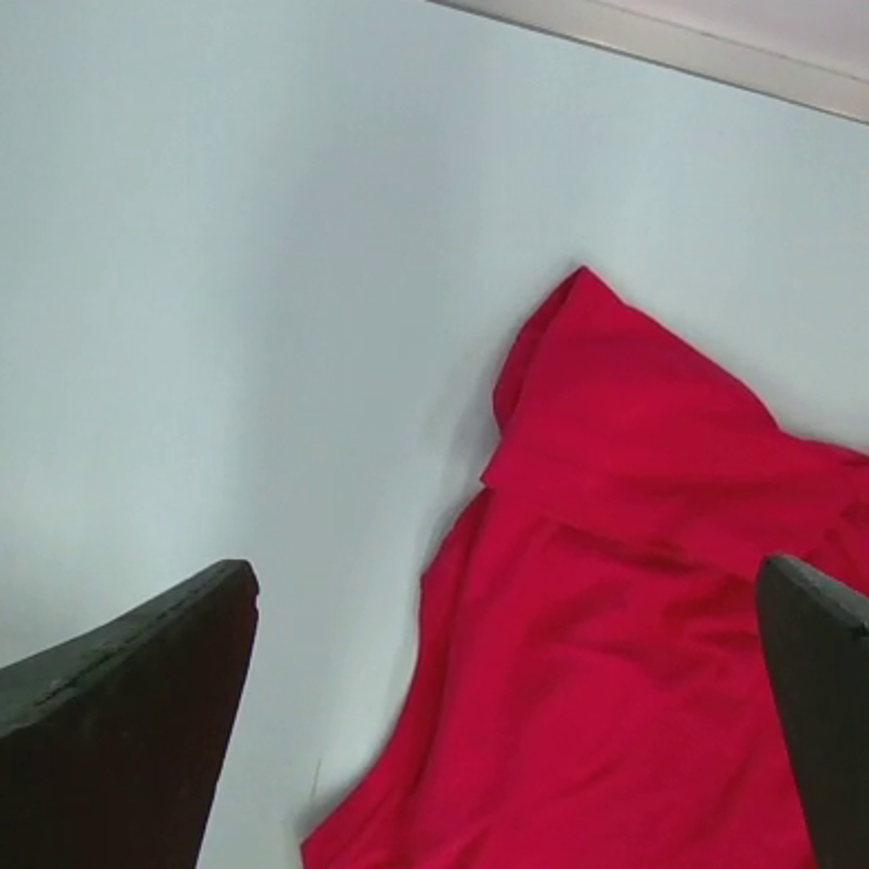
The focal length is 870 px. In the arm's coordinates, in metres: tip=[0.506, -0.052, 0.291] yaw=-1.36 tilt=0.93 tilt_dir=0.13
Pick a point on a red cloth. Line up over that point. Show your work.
Red cloth: pixel (573, 825)
Where the gripper would land: (450, 537)
Error right in the picture ~ 0.060 m
Error up in the picture ~ -0.141 m
Picture right, in the arm's axes = (cos(yaw), sin(yaw)) = (cos(-1.36), sin(-1.36)) = (0.209, -0.978)
Picture up, in the arm's axes = (-sin(yaw), cos(yaw)) = (0.978, 0.209)
Move = error right * picture right + error up * picture up = 0.060 * (0.209, -0.978) + (-0.141) * (0.978, 0.209) = (-0.125, -0.088) m
Target = tip + move = (0.506, -0.052) + (-0.125, -0.088) = (0.381, -0.140) m
Length of the move = sqrt((-0.125)**2 + (-0.088)**2) = 0.153 m
Lined up before the move (within 0.02 m)? 0.153 >= 0.02, so no
